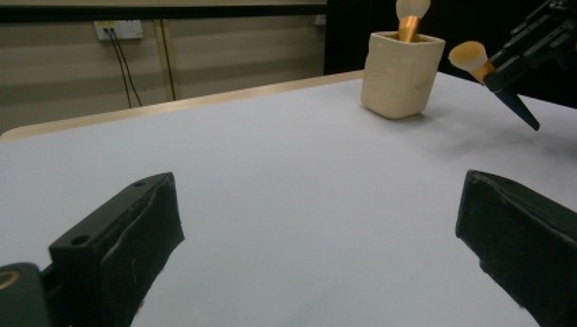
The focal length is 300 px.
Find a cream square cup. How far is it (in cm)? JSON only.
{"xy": [402, 64], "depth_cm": 38.5}
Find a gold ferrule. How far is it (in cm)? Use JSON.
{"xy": [410, 22], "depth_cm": 39.7}
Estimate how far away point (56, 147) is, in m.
0.329
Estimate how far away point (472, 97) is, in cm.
53.3
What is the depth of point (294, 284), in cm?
19.8
